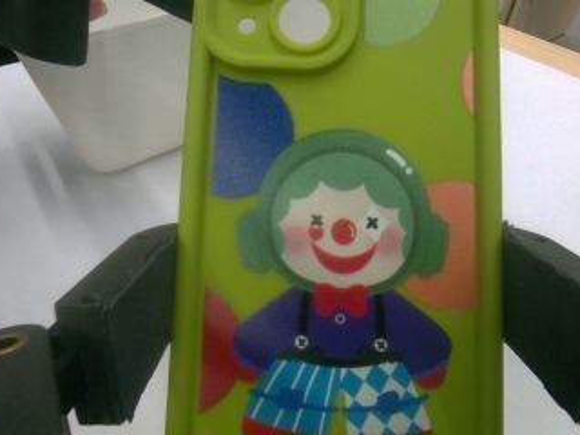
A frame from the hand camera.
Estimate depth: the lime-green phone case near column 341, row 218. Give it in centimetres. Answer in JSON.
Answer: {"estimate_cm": 8.2}
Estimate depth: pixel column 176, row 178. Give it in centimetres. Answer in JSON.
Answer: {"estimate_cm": 26.9}
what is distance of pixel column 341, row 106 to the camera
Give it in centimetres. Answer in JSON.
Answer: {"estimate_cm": 8.4}
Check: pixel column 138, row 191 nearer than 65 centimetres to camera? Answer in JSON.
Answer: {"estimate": true}
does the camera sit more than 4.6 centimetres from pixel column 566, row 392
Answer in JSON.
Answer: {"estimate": true}
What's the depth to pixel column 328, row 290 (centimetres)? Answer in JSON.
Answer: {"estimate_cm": 8.2}
